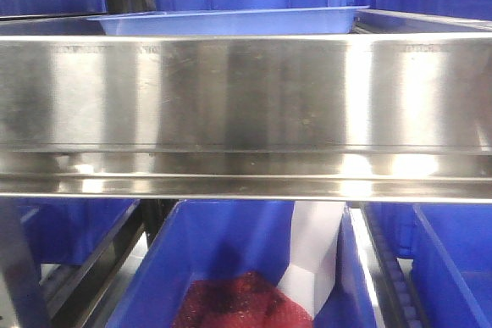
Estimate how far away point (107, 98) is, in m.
0.243
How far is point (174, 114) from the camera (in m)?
0.244
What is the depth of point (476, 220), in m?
0.859
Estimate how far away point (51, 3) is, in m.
0.832
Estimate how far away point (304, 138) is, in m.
0.244
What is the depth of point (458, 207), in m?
0.869
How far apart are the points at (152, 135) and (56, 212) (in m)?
0.812
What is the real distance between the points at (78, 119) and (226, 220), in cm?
65.7
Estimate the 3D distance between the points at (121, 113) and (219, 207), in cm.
64.5
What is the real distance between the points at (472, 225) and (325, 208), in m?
0.321
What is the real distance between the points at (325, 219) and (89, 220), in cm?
53.7
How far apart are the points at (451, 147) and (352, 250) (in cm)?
49.6
